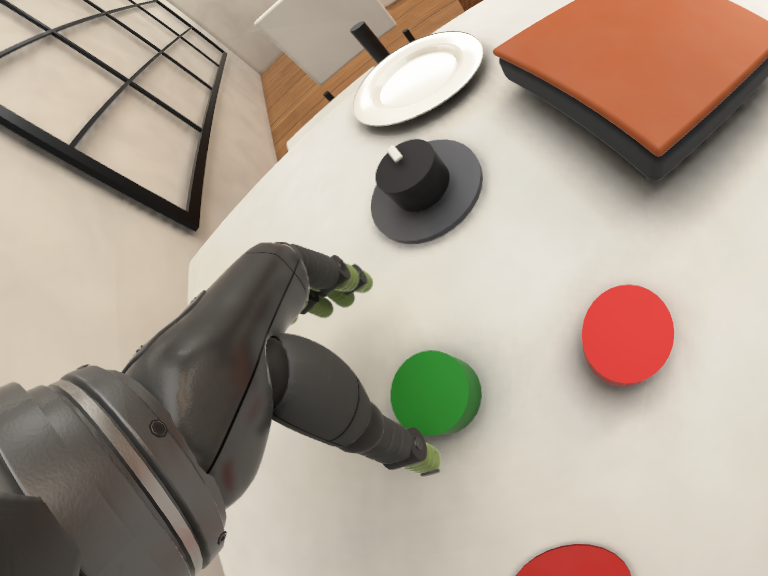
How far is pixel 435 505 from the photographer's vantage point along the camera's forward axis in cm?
19.5

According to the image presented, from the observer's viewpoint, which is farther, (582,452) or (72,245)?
(72,245)

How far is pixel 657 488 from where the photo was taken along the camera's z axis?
0.124 m

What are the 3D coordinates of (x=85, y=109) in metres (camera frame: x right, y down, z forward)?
(-1.107, -0.662, 0.794)

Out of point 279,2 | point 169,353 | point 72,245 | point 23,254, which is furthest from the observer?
point 279,2

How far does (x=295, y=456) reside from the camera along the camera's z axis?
27.3cm

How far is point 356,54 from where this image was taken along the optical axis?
1.098 m

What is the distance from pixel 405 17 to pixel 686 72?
9.075 ft

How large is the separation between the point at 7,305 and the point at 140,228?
0.504 m

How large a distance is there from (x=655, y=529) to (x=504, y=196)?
0.255 meters

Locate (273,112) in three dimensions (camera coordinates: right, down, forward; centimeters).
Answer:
(-98.5, -156.4, 265.7)

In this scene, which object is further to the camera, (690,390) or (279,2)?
(279,2)

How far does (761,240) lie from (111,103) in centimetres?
169.3

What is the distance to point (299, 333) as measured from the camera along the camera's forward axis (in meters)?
0.322

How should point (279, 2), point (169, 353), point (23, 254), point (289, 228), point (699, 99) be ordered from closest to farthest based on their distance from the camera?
1. point (169, 353)
2. point (699, 99)
3. point (289, 228)
4. point (23, 254)
5. point (279, 2)

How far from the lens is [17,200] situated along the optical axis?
1.522ft

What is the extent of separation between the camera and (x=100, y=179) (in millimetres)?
728

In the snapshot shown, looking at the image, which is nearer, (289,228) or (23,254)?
(289,228)

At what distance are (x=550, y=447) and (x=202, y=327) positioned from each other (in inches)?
7.56

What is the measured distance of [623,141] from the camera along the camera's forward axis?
0.547ft

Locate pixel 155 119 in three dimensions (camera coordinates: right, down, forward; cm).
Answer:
(-104.0, -76.7, 117.7)

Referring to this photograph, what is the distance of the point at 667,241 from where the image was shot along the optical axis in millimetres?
166

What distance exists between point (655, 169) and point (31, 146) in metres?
1.285
